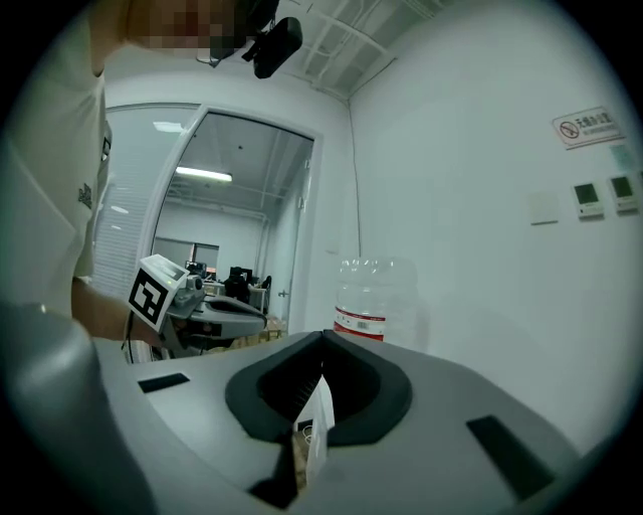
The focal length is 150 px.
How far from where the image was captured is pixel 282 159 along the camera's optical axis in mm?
2615

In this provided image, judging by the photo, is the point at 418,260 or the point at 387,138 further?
the point at 387,138

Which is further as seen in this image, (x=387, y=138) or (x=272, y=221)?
(x=272, y=221)

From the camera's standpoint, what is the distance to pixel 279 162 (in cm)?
270.8

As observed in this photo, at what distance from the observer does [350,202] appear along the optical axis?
3.218 ft

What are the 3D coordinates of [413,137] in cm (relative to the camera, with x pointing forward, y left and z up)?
(56.7, -44.4, 58.4)

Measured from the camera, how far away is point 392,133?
0.689m

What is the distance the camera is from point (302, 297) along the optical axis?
90.3 cm

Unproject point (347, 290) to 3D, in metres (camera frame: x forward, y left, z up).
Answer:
(0.409, -0.066, -0.093)

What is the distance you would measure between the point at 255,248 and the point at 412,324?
4.326 m

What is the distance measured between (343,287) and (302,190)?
856 millimetres

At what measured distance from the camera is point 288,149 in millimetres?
2371

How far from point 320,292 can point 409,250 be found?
0.574 m

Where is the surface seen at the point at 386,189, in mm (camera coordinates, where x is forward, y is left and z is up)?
(713, -326, 344)

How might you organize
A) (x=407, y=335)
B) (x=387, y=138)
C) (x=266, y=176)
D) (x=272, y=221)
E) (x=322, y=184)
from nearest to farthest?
(x=407, y=335) < (x=387, y=138) < (x=322, y=184) < (x=266, y=176) < (x=272, y=221)

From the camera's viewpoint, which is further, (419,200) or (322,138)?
(322,138)

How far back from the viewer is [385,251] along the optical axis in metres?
0.679

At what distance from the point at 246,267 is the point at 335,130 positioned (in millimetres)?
3878

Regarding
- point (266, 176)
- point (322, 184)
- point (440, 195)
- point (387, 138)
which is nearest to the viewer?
point (440, 195)

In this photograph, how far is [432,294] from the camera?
1.504 feet

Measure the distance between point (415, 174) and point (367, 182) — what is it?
12.95 inches

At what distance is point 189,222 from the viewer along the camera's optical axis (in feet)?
11.254

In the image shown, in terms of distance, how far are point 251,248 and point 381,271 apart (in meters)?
4.283
